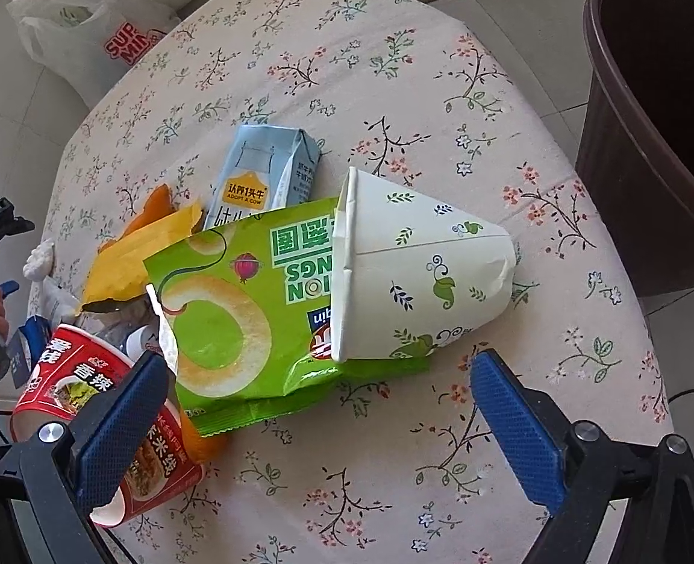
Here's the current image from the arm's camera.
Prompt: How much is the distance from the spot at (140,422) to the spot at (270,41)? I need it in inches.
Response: 13.0 inches.

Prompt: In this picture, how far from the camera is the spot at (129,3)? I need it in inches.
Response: 21.3 inches.

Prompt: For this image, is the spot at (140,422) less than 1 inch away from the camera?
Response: Nope.

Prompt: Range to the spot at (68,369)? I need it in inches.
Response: 6.8 inches.

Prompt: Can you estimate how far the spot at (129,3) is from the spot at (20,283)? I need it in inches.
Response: 25.3 inches.

